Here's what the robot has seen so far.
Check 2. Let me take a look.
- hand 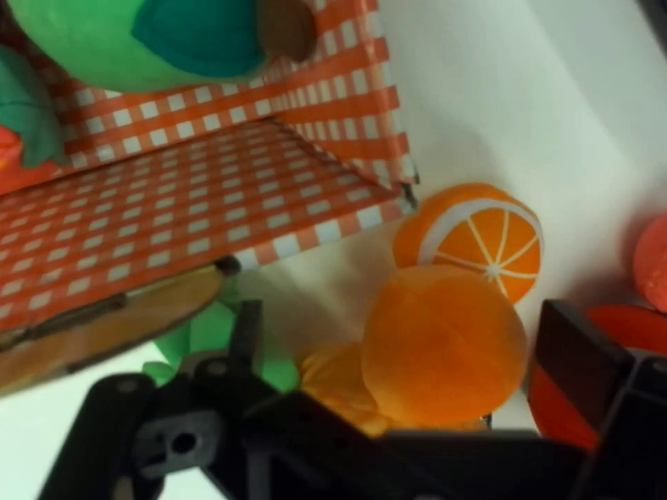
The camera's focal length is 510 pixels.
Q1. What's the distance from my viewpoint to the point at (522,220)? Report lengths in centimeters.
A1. 18.8

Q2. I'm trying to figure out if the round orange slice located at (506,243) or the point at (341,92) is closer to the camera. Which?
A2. point at (341,92)

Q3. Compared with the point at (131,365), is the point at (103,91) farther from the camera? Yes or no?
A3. No.

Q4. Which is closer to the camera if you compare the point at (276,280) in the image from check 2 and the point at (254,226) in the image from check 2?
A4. point at (254,226) in the image from check 2

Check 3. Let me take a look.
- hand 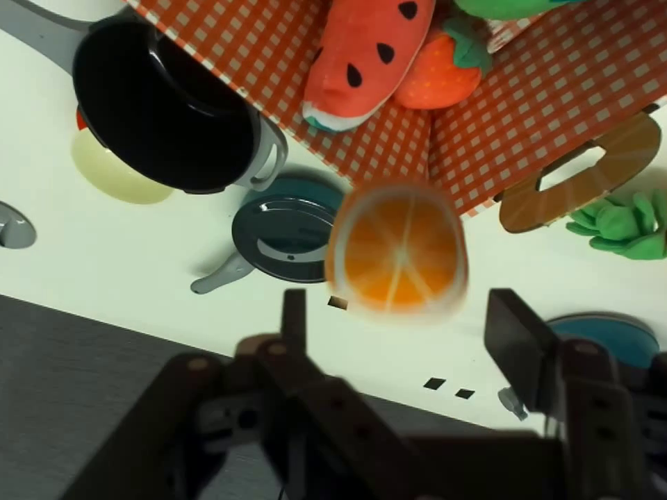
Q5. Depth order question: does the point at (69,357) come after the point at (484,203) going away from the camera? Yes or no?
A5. Yes.

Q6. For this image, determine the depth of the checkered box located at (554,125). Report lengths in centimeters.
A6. 27.5

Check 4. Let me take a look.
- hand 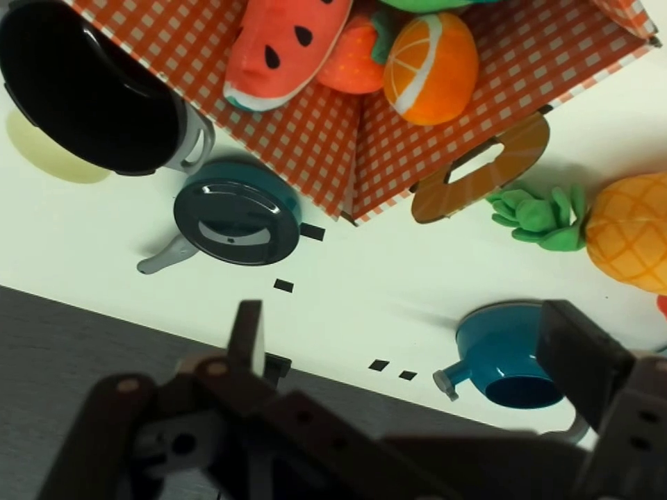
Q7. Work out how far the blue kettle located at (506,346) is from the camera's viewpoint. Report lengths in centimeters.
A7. 49.3

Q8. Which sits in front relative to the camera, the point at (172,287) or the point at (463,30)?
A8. point at (463,30)

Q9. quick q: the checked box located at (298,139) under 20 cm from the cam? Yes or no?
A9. No.

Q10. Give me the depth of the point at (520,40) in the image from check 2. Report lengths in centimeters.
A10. 21.5

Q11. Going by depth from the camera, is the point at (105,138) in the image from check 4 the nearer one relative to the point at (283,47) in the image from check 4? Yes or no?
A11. No.

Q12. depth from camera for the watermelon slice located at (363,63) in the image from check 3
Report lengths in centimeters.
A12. 26.0

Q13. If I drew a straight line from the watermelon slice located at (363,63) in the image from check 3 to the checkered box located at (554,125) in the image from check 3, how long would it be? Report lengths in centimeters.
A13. 10.5

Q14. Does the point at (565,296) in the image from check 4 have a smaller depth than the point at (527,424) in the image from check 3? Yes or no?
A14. Yes.

